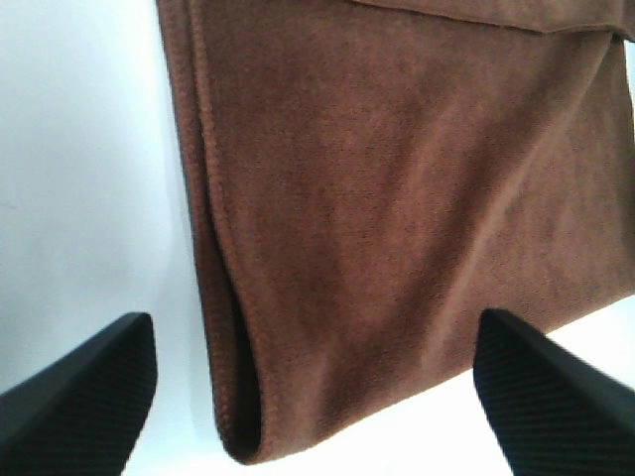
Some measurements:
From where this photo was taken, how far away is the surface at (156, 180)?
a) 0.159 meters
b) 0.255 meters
a
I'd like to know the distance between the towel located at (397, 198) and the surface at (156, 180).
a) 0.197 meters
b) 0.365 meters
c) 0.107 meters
c
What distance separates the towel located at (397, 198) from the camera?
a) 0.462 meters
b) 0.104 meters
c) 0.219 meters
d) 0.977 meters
c
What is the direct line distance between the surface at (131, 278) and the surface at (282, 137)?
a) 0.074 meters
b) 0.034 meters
a
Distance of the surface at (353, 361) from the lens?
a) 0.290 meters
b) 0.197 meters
b
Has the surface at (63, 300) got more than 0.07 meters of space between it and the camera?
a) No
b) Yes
b
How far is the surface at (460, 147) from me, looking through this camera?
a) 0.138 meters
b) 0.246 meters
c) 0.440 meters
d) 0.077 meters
b
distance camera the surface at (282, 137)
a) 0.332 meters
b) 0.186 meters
b
